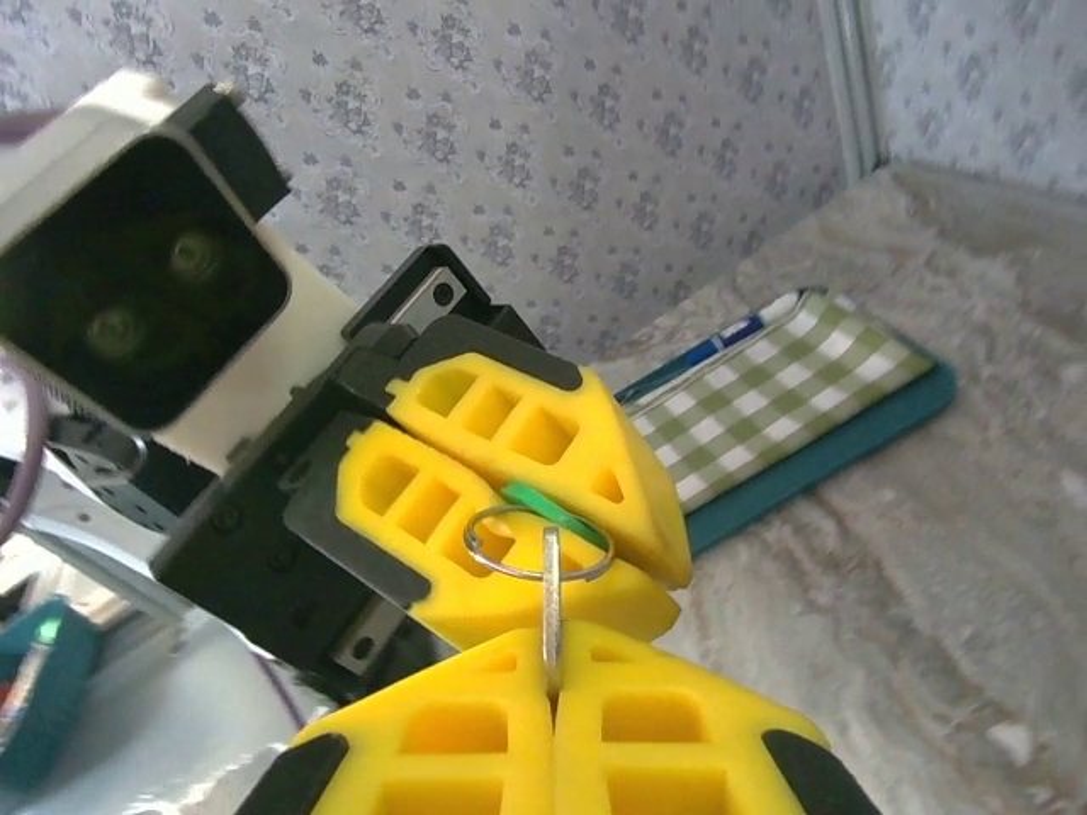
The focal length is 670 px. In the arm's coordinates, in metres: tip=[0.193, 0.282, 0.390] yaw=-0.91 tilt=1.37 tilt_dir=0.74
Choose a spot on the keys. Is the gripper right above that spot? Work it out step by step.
Keys: pixel (537, 503)
Going straight down, the gripper lands: below the picture
Gap right in the picture ≈ 0.000 m
Gap up in the picture ≈ 0.025 m
Picture right, in the arm's axes = (cos(yaw), sin(yaw)) = (cos(-0.91), sin(-0.91)) = (0.614, -0.790)
Picture up, in the arm's axes = (-sin(yaw), cos(yaw)) = (0.790, 0.614)
Move = gap right · picture right + gap up · picture up = 0.000 · (0.614, -0.790) + 0.025 · (0.790, 0.614) = (0.020, 0.015) m
New position = tip + move = (0.193, 0.282) + (0.020, 0.015) = (0.213, 0.297) m
Distance to move = √(0.020² + 0.015²) = 0.025 m
Lined up (within 0.02 m)? 0.025 ≥ 0.02, so no
